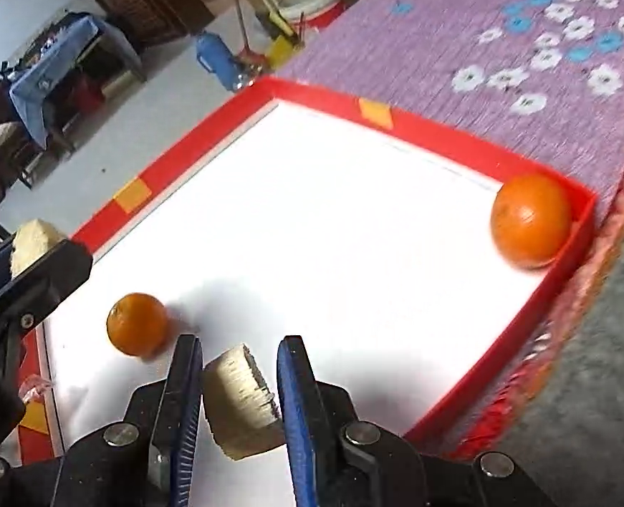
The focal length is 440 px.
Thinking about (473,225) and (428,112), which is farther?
(428,112)

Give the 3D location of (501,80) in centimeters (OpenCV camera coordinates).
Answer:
(12.3, -10.5, 24.4)

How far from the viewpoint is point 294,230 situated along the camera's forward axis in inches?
9.43

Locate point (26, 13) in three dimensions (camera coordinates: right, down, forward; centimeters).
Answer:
(-306.6, -271.1, 361.2)

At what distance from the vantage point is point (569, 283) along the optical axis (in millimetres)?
149

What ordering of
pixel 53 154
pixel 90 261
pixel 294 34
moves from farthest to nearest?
pixel 53 154
pixel 294 34
pixel 90 261

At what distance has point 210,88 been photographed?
2.453m

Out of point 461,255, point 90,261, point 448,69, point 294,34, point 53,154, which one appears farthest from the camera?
point 53,154

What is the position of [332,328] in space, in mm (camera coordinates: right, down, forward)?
(9, 33, 192)

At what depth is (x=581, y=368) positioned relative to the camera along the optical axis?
13.3 centimetres

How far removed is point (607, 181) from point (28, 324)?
0.246 meters

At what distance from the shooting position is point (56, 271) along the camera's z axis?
139mm

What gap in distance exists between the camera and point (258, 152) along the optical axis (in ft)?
1.000

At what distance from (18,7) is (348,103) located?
528.6 centimetres

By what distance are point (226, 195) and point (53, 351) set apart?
0.533ft

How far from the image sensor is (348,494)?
71 mm

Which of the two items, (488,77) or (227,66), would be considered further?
(227,66)

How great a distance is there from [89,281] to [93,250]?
2.5 centimetres

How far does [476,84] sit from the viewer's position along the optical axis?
252 millimetres

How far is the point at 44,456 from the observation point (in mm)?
188

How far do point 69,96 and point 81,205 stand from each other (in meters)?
1.599

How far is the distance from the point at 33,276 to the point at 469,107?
242 millimetres

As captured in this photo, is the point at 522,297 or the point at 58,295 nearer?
the point at 58,295
